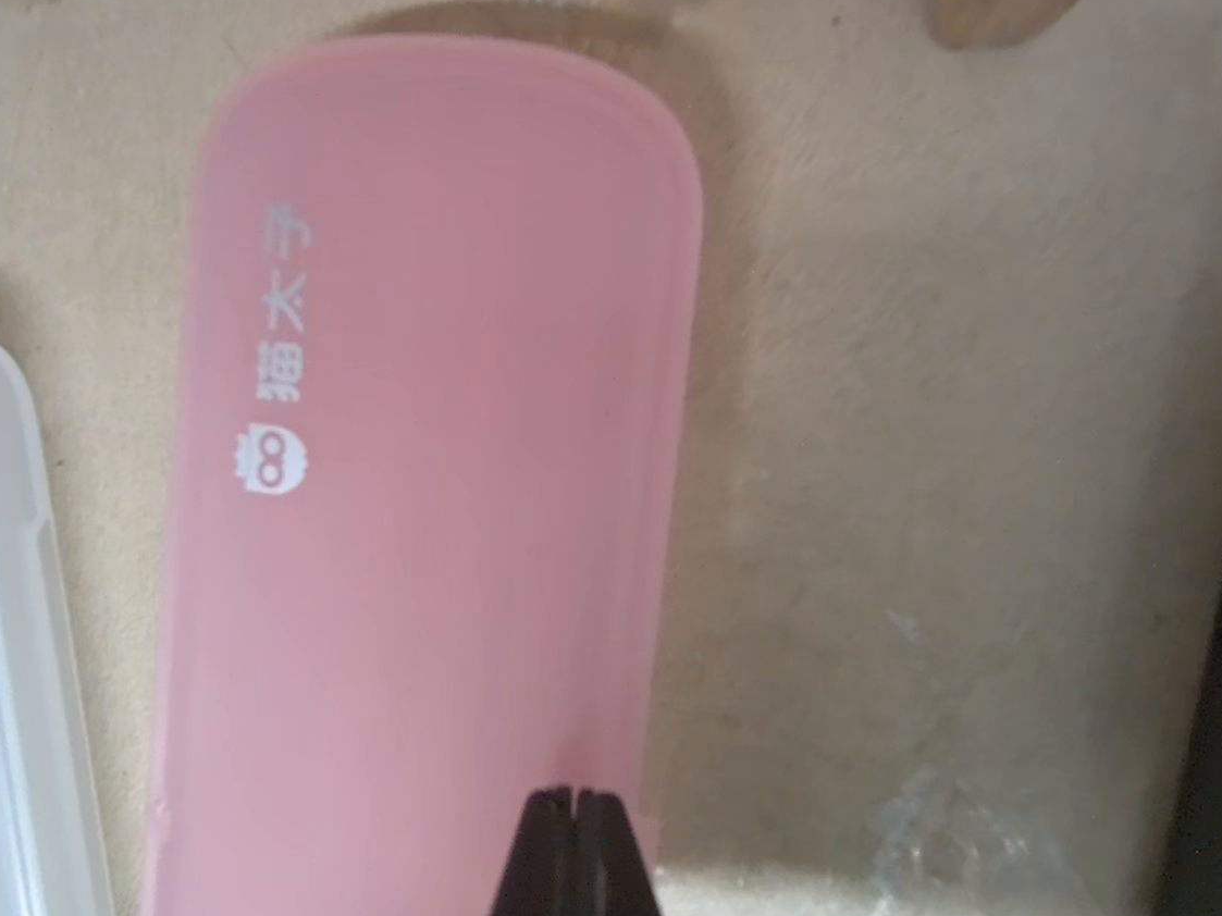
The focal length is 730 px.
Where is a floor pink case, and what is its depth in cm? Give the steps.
Location: (435, 454)
Opposite edges: (168, 550), (661, 586)
Span in the image = √((661 − 168)² + (586 − 550)²) = 494 px
Real span ≈ 8.0 cm
Distance from the camera = focal length × real span ÷ span in the image = 730 × 8.0 ÷ 494 = 11.8 cm
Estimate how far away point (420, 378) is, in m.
0.110
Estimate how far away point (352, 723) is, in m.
0.114
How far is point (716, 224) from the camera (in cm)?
11.2
